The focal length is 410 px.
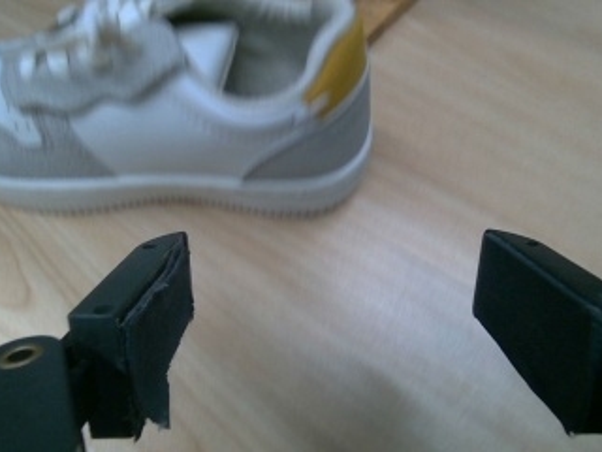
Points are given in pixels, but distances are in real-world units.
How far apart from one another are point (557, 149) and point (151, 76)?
174 millimetres

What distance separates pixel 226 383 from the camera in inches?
4.94

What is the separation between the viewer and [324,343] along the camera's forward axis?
13.3 centimetres

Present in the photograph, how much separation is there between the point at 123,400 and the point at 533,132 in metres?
0.20

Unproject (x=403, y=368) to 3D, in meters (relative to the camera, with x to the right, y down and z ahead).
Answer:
(0.033, 0.046, 0.131)

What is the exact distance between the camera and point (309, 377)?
5.03 inches

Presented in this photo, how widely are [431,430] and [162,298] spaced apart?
0.09m

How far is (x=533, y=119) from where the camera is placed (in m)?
0.20

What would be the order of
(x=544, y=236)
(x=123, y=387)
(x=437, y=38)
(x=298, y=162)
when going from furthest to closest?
(x=437, y=38) → (x=544, y=236) → (x=298, y=162) → (x=123, y=387)

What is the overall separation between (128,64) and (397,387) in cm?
12.3

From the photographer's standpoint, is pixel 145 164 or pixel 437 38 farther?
pixel 437 38

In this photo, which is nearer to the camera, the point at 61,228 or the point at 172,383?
the point at 172,383

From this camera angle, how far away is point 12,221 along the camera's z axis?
0.15m

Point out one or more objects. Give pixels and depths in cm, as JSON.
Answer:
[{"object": "sneaker", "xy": [155, 123], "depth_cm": 12.0}]

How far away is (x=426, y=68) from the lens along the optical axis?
0.21 metres

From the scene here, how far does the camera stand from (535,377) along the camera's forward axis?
0.08 metres

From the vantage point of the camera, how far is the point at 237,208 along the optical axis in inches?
6.17

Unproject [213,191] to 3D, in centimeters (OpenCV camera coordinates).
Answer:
(-3.1, -1.2, 14.4)
